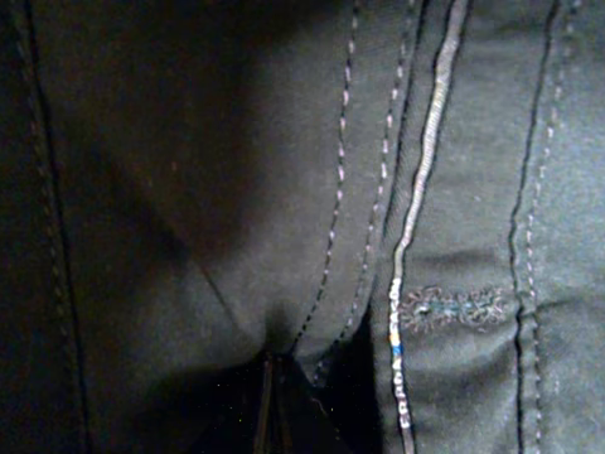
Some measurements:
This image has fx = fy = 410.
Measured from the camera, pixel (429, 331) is 4.1 inches away.
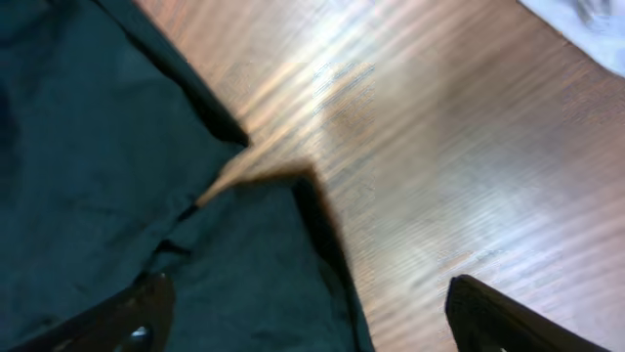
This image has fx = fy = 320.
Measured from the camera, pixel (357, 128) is 7.5 inches away.
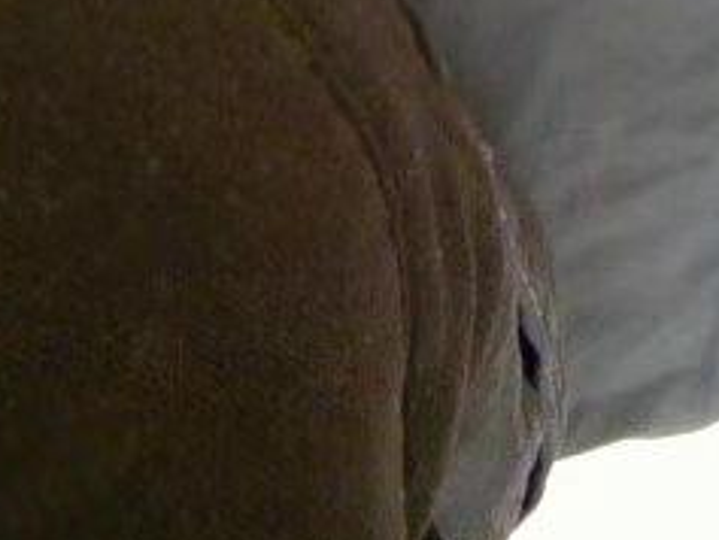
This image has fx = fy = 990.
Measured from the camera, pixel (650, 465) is 11.5 inches away.
